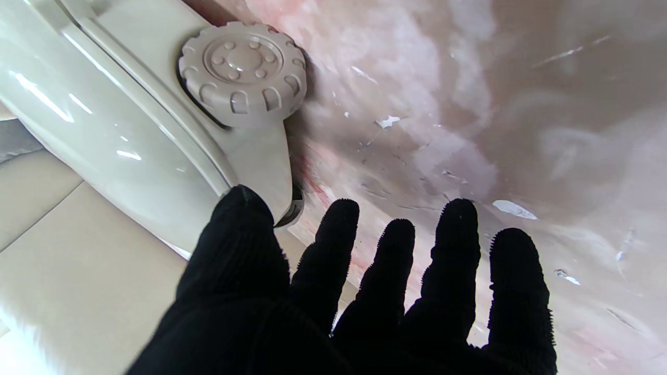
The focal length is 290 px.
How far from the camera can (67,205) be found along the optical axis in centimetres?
55.8

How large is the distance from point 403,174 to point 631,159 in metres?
0.092

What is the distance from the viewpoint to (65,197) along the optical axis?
0.569 m

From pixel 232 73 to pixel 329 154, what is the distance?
0.086 metres

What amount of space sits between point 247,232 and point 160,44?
0.366 feet

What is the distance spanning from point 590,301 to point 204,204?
0.196 meters

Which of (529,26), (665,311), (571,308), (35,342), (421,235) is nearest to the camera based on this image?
(529,26)

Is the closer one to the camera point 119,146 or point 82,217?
point 119,146

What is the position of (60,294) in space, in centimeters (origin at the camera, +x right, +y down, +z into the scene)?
(-46.5, 17.0, 46.9)

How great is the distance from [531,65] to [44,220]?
0.772m

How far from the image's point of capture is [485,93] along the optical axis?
100 mm

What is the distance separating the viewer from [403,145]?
0.144 metres

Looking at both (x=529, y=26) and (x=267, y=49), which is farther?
(x=267, y=49)

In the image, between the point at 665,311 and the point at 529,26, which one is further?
the point at 665,311

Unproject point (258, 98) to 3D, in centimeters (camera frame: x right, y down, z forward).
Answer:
(-3.5, -4.2, 12.6)

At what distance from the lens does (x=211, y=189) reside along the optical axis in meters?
0.140

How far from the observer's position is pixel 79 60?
0.383ft

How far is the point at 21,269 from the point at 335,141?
25.44 inches

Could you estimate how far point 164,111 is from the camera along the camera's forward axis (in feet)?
0.396

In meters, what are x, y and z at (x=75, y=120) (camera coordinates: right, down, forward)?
(-0.125, -0.034, 0.134)

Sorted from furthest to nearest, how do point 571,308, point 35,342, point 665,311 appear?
1. point 35,342
2. point 571,308
3. point 665,311

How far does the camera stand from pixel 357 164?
0.603 feet

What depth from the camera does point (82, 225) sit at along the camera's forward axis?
538mm
